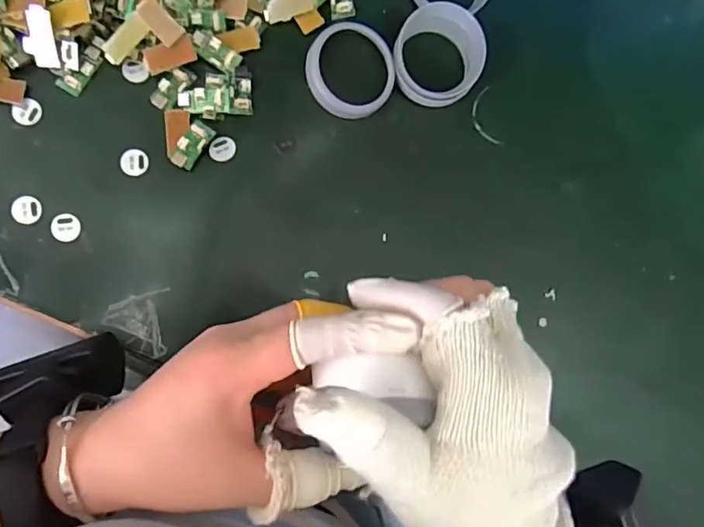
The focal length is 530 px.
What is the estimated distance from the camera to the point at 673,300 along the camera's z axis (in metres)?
0.406

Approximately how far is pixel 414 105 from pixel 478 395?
22.7 cm

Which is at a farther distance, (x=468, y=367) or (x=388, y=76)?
(x=388, y=76)

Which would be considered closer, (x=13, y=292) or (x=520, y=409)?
(x=520, y=409)

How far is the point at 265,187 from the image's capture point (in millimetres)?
338

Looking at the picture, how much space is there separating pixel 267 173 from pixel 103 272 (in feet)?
0.388

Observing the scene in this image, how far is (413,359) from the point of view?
0.227 meters

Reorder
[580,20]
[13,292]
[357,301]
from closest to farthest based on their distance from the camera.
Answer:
[357,301] → [13,292] → [580,20]

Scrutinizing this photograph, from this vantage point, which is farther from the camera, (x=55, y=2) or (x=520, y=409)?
(x=55, y=2)

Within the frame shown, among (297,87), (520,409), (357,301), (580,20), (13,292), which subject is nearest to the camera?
(520,409)

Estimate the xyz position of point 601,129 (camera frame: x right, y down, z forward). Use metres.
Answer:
(0.179, -0.096, 0.413)

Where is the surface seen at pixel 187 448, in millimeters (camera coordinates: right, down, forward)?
(-68, 76, 210)

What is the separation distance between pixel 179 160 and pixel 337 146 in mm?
101

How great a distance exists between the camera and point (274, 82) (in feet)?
1.146

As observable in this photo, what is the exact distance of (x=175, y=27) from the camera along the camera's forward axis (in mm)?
329

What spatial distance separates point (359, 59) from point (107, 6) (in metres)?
0.160

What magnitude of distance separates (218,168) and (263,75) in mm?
69

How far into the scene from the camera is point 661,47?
0.431m

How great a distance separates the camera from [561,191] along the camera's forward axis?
1.300 ft

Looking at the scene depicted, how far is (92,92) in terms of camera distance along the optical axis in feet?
1.079

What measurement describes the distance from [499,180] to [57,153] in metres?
0.290

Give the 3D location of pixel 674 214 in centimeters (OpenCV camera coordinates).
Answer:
(23.2, -3.4, 41.4)

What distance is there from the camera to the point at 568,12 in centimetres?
41.8
